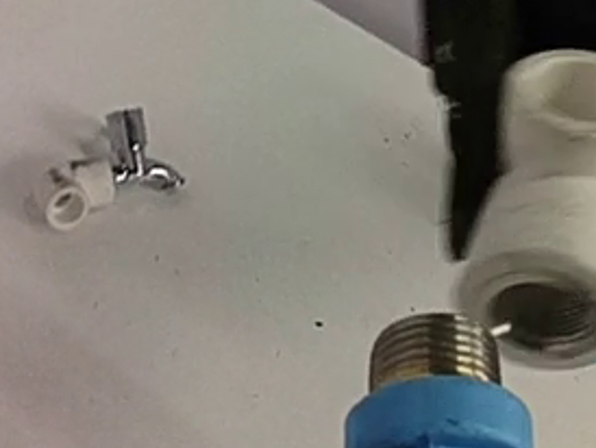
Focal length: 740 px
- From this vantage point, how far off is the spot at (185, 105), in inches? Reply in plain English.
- About 25.8 in.
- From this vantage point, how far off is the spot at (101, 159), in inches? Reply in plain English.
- About 23.0 in.
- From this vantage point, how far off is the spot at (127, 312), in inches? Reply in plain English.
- About 19.7 in.
